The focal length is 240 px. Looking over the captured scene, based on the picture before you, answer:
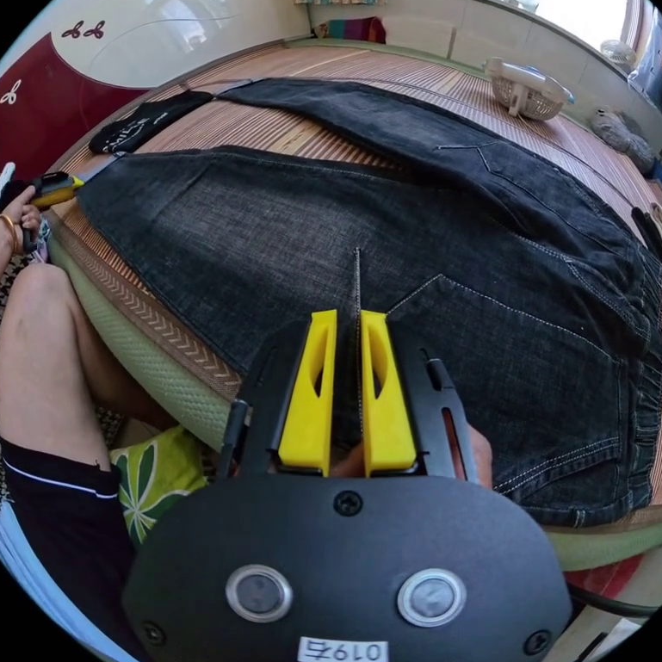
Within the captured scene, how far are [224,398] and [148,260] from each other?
7.92 inches

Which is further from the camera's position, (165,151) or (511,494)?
(165,151)

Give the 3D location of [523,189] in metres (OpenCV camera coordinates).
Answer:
(0.266, -0.193, 0.231)

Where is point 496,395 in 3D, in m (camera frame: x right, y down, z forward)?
(0.133, 0.055, 0.165)

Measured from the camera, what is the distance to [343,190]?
253mm

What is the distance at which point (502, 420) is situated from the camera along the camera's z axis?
157 millimetres

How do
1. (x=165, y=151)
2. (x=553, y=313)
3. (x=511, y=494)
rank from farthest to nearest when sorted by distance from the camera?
1. (x=165, y=151)
2. (x=553, y=313)
3. (x=511, y=494)

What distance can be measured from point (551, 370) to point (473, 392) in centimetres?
8.4

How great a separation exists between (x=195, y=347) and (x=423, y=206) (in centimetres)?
28.2

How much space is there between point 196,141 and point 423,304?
0.499 m

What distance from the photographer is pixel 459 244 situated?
0.215 m

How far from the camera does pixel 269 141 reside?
0.301m

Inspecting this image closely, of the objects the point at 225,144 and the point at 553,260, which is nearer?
the point at 553,260

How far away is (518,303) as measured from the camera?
186mm

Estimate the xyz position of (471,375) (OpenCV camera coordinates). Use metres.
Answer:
(0.113, 0.038, 0.174)

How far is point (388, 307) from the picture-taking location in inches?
7.93

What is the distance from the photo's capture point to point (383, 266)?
21.6cm

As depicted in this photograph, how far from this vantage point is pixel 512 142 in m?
0.282

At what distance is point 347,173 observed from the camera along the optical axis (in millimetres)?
262

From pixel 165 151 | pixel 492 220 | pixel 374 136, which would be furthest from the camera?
pixel 165 151

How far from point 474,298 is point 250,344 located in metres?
0.205

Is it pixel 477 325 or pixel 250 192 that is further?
pixel 250 192

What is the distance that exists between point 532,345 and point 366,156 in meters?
0.307
